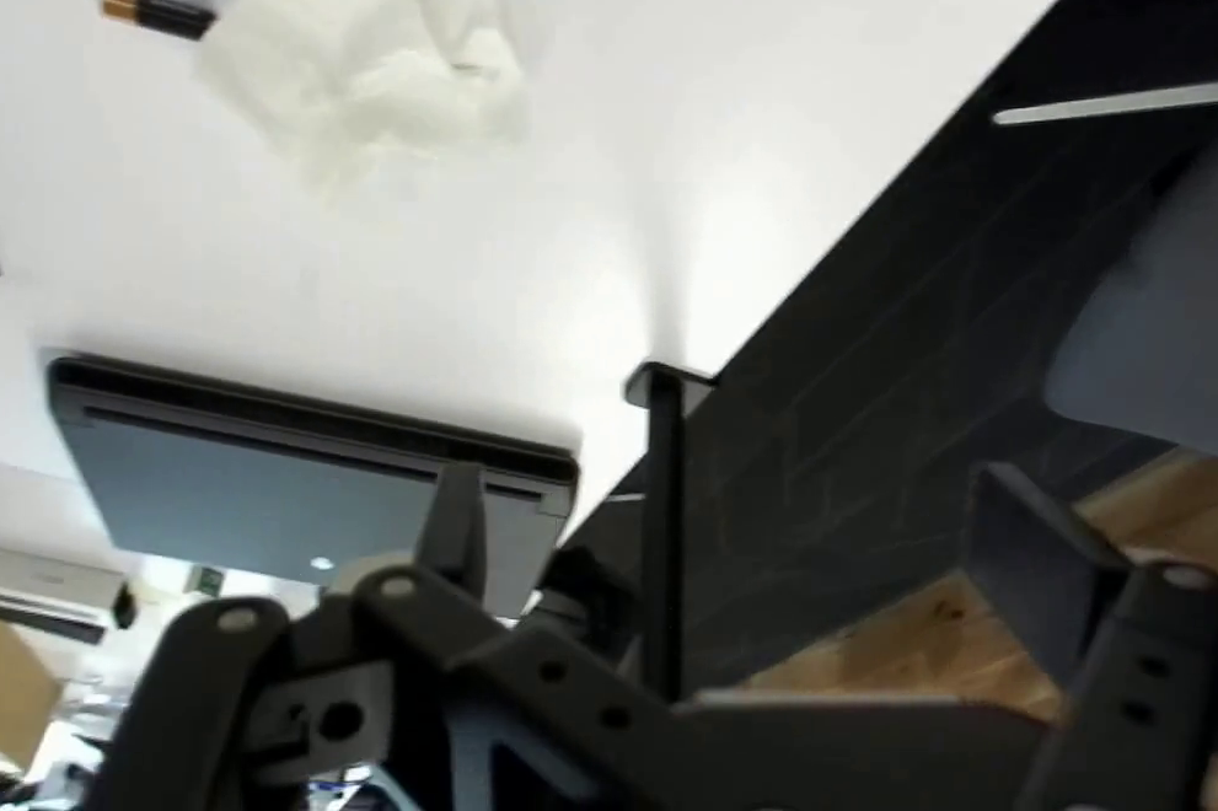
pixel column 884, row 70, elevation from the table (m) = 0.00
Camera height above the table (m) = 0.37
